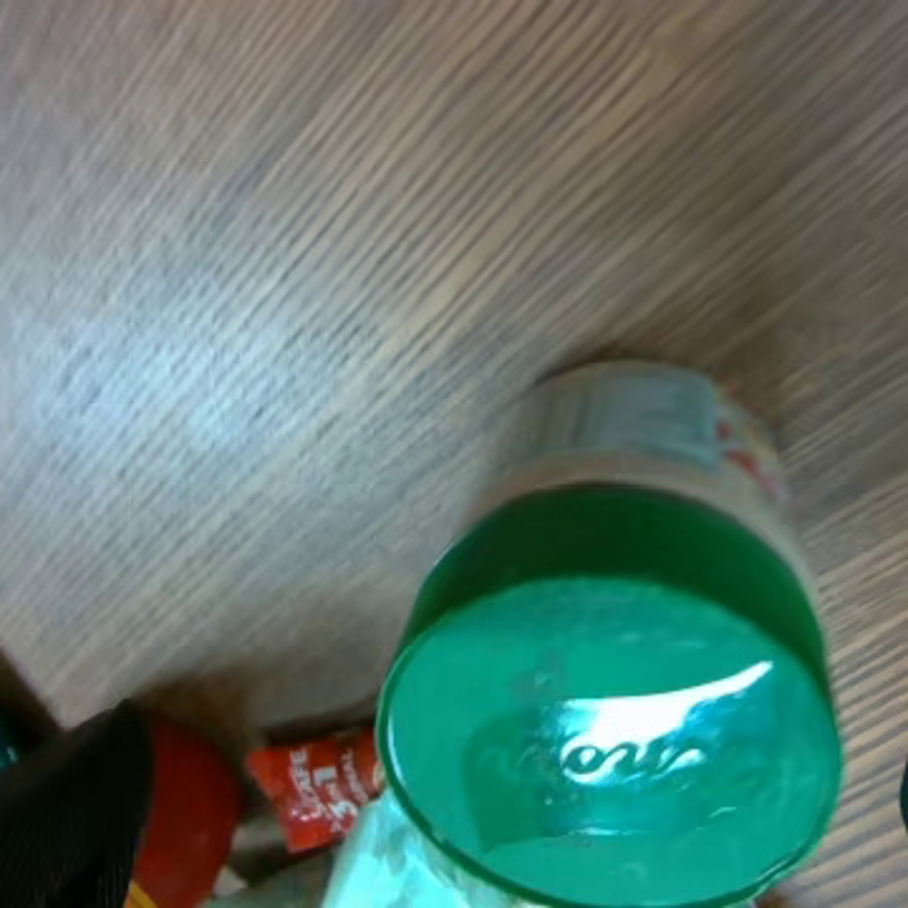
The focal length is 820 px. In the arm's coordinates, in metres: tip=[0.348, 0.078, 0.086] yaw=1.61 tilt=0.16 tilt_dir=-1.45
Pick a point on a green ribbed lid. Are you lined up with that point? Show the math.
Green ribbed lid: at (611, 747)
Where the gripper would land: (542, 672)
Error right in the picture ≈ 0.010 m
Error up in the picture ≈ -0.011 m
Picture right, in the arm's axes = (cos(yaw), sin(yaw)) = (cos(1.61), sin(1.61)) = (-0.039, 0.999)
Picture up, in the arm's axes = (-sin(yaw), cos(yaw)) = (-0.999, -0.039)
Move = error right × picture right + error up × picture up = 0.010 × (-0.039, 0.999) + (-0.011) × (-0.999, -0.039) = (0.011, 0.010) m
Goal = tip + move = (0.348, 0.078) + (0.011, 0.010) = (0.359, 0.088) m
Length of the move = √(0.011² + 0.010²) = 0.015 m
Lined up (within 0.02 m)? 0.015 < 0.02, so yes
